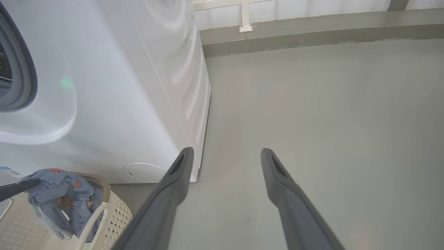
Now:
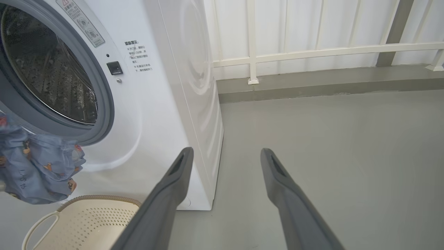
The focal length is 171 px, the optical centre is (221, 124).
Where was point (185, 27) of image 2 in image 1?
out of view
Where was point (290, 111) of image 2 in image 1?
[288, 64]
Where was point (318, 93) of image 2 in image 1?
[321, 43]
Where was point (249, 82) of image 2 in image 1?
[240, 29]
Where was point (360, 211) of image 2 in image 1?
[370, 176]
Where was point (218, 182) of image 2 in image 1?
[204, 149]
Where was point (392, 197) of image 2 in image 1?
[405, 159]
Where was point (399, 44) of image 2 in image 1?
out of view
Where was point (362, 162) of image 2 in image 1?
[371, 120]
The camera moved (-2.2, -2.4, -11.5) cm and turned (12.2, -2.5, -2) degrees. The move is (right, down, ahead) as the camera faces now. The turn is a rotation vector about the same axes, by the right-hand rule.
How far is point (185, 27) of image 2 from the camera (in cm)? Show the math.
In image 1: out of view, so can't triangulate
Estimated depth ≈ 36.2 cm
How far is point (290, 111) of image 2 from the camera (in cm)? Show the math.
In image 1: (288, 64)
Lens distortion: small
With the camera's turn undone = (288, 64) rotated by (-12.2, 2.5, 2) degrees = (295, 104)
Disparity in y = 104 - 111 = -7 px, too small to triangulate
Estimated depth ≈ 91.0 cm
